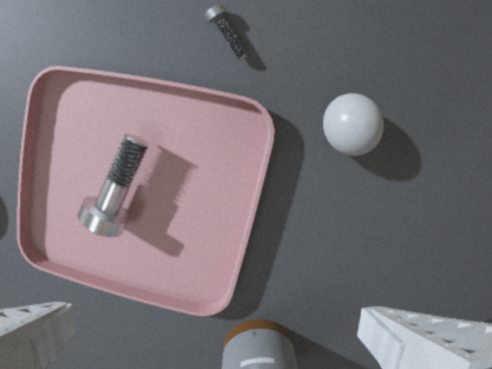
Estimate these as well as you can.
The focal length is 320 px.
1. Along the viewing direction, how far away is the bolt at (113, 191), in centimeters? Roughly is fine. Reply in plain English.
The depth of the bolt at (113, 191) is 21 cm.
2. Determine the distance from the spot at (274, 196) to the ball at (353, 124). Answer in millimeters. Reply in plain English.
The direct distance between the spot at (274, 196) and the ball at (353, 124) works out to 83 mm.
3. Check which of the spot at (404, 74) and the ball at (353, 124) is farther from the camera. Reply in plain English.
Looking at the spot at (404, 74) and the ball at (353, 124), the one further back is the spot at (404, 74).
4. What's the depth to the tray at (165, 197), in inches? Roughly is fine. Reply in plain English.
The camera is separated from the tray at (165, 197) by 9 in.
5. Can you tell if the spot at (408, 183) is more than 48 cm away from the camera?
no
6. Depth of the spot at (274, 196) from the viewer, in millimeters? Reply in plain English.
The camera sees the spot at (274, 196) at a depth of 245 mm.
